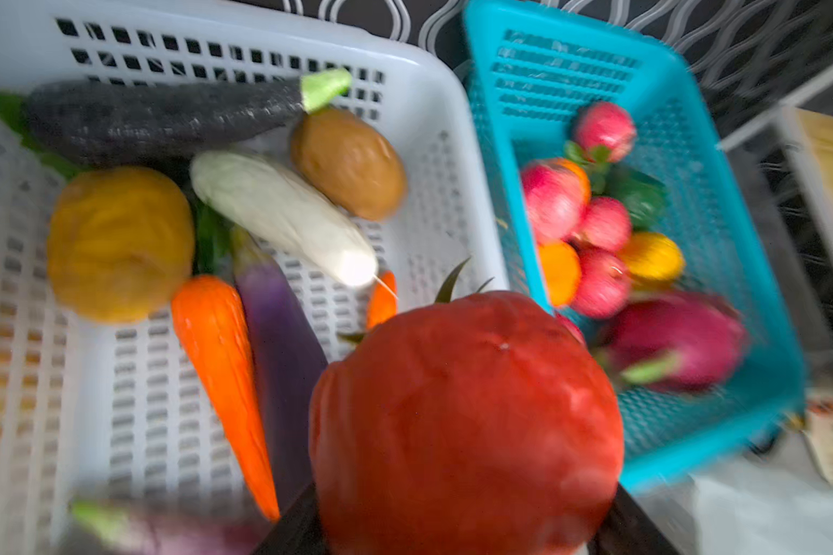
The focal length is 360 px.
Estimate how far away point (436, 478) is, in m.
0.064
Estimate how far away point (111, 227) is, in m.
0.188
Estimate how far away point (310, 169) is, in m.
0.239
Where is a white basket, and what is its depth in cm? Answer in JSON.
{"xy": [85, 415], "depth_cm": 20.4}
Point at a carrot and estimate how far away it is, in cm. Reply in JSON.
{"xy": [208, 316], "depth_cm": 21.2}
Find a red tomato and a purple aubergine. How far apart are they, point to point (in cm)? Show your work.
Red tomato: at (466, 427), depth ~ 6.6 cm
Purple aubergine: at (290, 362), depth ~ 21.1 cm
Difference in the image plane ~ 10.4 cm
Depth difference = 21.1 - 6.6 = 14.5 cm
Total distance = sqrt(difference in the image plane**2 + depth difference**2) = sqrt(10.4**2 + 14.5**2) = 17.8 cm
